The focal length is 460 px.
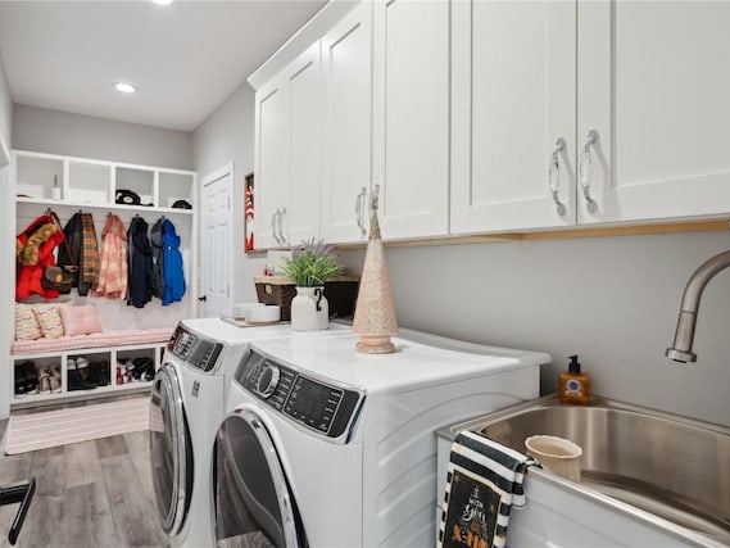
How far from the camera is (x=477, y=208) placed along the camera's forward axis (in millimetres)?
1223

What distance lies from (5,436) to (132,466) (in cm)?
121

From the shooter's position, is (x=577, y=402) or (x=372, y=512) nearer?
(x=372, y=512)

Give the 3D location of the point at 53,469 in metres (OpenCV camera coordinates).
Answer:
(-1.87, 1.17, 2.75)

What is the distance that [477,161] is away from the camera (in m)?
1.23

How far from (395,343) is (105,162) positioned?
405 centimetres

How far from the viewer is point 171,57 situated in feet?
10.4

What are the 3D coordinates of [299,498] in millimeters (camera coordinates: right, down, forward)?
(-147, 504, 1028)

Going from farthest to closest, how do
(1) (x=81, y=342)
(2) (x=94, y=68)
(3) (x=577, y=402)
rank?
(1) (x=81, y=342)
(2) (x=94, y=68)
(3) (x=577, y=402)

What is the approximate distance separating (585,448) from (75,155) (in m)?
4.90

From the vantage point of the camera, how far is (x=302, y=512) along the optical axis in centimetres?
102

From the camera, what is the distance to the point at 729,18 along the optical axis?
769 mm

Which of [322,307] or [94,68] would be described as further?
[94,68]

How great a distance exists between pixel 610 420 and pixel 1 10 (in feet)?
11.8

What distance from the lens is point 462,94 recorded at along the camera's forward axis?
127 cm

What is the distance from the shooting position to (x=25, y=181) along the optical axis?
4238mm

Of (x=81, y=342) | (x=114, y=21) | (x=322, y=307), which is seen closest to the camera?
(x=322, y=307)

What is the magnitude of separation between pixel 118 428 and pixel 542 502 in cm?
346

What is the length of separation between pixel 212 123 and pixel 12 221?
1861mm

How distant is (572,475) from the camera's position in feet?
3.01

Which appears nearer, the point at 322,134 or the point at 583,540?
the point at 583,540

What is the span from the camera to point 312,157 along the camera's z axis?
197 cm

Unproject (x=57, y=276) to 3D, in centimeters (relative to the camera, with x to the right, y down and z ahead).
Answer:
(-281, 2, 420)
